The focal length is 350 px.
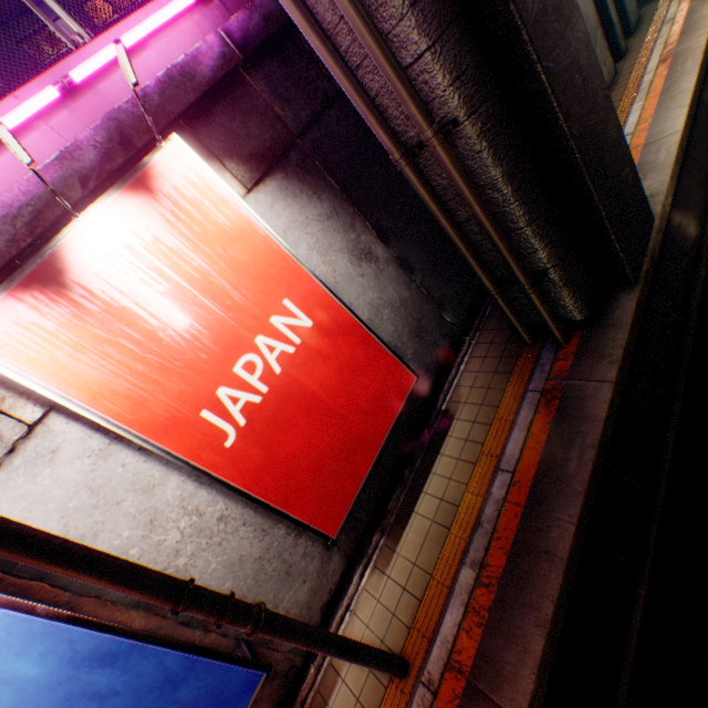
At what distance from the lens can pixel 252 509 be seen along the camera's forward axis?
15.6ft

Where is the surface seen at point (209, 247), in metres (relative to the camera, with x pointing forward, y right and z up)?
(3.84, -1.56, 1.16)

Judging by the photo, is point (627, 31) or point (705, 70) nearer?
point (705, 70)

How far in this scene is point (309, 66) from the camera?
5.29 metres

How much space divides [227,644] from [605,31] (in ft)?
54.6

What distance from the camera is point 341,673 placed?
4.92 m

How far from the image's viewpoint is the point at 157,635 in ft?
11.6

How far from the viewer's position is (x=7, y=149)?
3.65 meters

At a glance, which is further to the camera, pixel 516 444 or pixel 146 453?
pixel 516 444

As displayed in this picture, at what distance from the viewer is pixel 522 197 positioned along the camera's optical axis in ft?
15.0

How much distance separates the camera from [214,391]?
3.84 meters

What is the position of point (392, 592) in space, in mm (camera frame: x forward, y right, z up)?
(5145, 555, -3465)

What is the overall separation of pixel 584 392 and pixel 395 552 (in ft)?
12.1

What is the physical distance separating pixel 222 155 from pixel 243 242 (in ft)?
4.72

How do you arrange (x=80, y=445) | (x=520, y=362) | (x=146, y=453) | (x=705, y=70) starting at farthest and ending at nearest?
(x=705, y=70) > (x=520, y=362) > (x=146, y=453) > (x=80, y=445)

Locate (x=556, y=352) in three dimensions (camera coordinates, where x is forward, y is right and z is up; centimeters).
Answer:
(577, 331, 3)

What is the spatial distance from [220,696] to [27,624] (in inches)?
84.1

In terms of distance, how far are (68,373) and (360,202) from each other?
4.64 meters

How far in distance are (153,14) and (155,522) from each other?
621 cm

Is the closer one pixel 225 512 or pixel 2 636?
pixel 2 636

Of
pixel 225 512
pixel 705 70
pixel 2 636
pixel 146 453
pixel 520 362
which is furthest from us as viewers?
pixel 705 70

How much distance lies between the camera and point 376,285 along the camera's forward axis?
238 inches

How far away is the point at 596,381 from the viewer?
16.5ft
